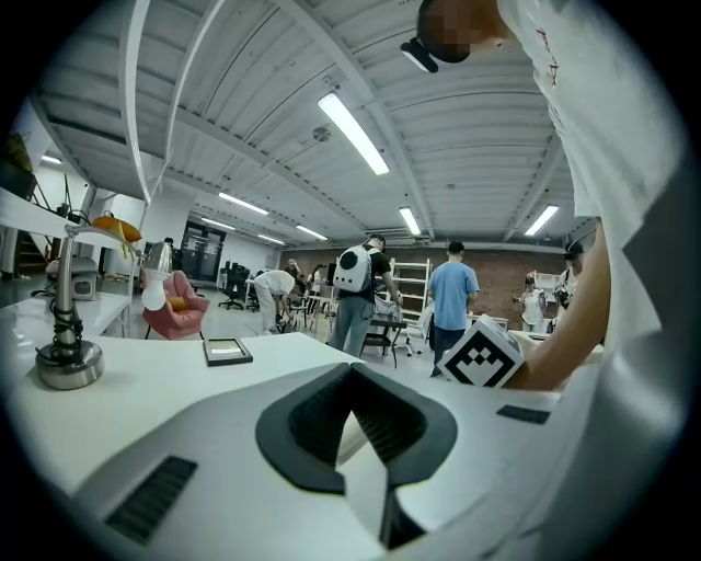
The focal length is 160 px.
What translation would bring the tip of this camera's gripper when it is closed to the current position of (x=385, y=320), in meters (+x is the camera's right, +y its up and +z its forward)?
(0.444, -0.465, 1.835)

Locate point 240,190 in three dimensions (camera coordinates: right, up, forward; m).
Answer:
(-2.465, 2.025, 3.135)

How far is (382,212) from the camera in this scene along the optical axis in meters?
3.648

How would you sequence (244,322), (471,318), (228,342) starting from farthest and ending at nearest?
(471,318) > (244,322) > (228,342)

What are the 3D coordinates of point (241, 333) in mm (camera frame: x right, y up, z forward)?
(-1661, -872, 2250)

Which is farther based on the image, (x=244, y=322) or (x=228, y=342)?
(x=244, y=322)

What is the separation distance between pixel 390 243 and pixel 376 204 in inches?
68.13

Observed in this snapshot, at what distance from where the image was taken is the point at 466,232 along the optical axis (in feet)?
12.260

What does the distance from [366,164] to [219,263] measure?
5.164 meters

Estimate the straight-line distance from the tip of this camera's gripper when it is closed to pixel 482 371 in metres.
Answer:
0.131

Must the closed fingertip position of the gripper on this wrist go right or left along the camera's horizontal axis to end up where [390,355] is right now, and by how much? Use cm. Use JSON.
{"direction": "right", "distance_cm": 64.7}

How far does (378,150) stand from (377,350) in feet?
9.166

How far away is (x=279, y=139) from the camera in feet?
5.857

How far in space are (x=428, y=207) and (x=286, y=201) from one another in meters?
3.200

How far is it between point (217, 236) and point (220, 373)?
6.033m

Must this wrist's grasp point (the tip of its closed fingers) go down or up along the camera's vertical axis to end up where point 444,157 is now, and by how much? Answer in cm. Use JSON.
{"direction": "up", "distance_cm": 164.6}

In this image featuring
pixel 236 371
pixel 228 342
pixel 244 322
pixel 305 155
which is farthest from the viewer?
pixel 244 322

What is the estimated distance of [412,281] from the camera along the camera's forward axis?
417.1 centimetres

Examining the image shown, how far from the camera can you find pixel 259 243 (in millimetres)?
5056

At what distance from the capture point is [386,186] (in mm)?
2682

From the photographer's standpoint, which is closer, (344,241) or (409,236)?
(409,236)

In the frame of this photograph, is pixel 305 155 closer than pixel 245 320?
Yes

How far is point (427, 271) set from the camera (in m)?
3.908

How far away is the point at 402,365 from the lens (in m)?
2.060

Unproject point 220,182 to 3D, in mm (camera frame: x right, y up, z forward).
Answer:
(-2768, 2088, 2766)

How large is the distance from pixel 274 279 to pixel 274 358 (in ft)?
7.152

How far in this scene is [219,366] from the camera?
0.935ft
